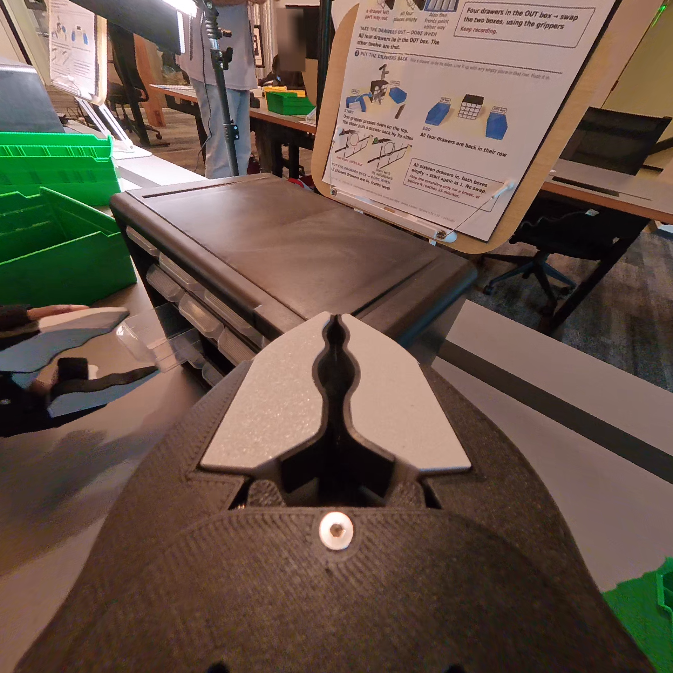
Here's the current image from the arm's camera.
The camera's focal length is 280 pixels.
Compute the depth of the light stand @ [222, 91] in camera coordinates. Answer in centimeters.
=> About 72 cm.
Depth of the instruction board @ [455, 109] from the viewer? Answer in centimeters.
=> The camera is 34 cm from the instruction board @ [455, 109].
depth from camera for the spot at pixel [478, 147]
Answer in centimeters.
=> Roughly 34 cm.
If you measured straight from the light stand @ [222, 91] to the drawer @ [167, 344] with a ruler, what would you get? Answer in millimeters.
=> They're about 785 mm apart.
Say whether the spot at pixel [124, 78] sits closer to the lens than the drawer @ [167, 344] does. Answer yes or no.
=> No.
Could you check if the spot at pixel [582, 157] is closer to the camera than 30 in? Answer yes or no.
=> No.
